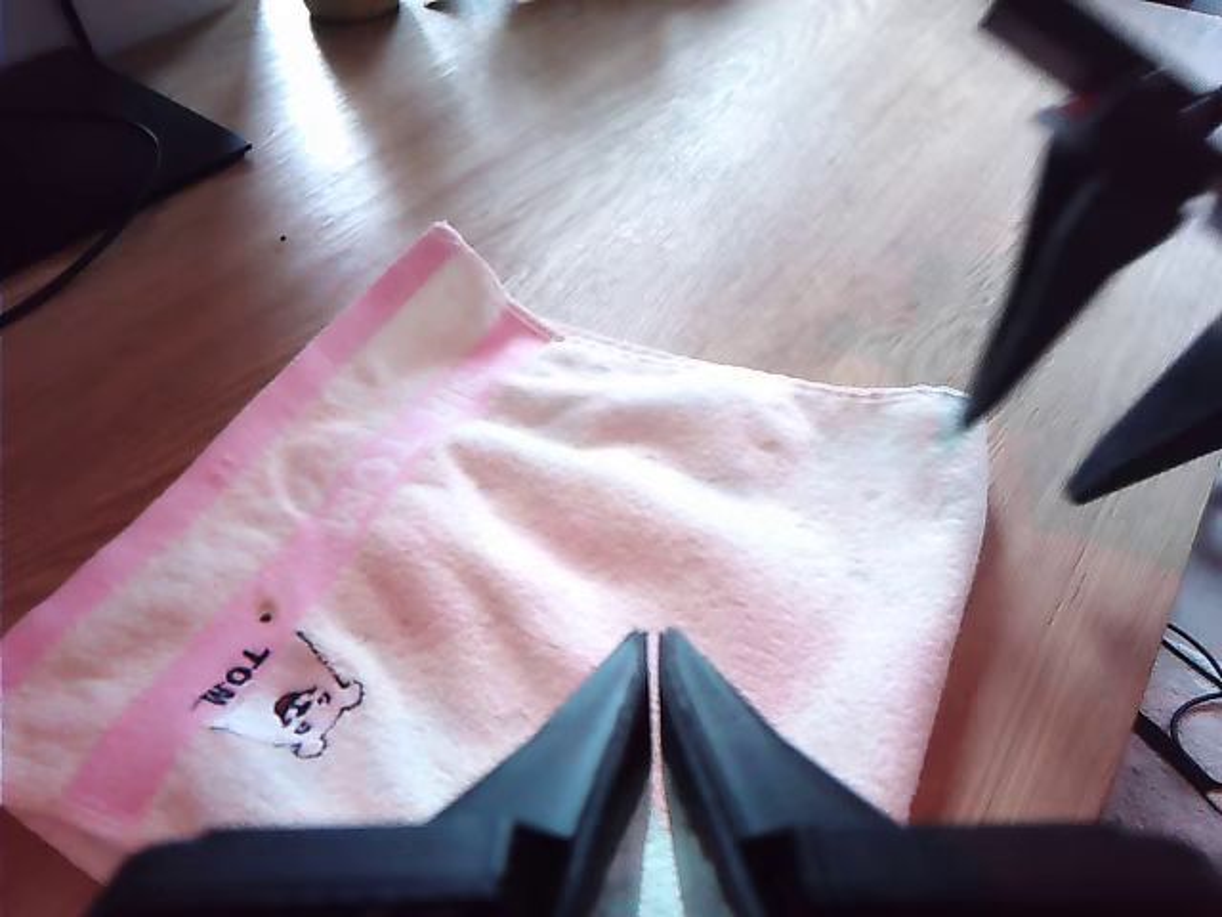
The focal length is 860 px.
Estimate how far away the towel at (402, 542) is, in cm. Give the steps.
Actual size ≈ 27.3 cm
Edge pixels: (82, 567), (985, 498)
Size in the image = √((985 - 82)² + (567 - 498)²) = 906 px
Depth = focal length · actual size / size in the image = 860 · 27.3 / 906 = 25.9 cm
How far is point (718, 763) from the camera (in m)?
0.090
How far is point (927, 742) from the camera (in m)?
0.229
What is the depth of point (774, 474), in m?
0.293
